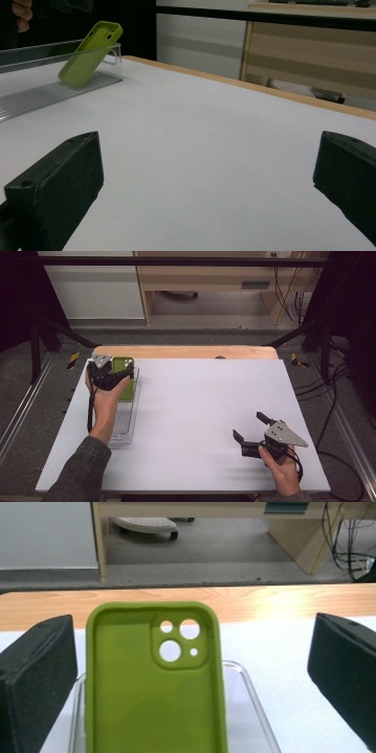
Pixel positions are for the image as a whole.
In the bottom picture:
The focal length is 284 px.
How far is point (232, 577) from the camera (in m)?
1.548
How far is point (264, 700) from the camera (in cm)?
24.6
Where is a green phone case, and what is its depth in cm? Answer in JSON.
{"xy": [153, 696], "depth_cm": 16.2}
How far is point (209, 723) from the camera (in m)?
0.162
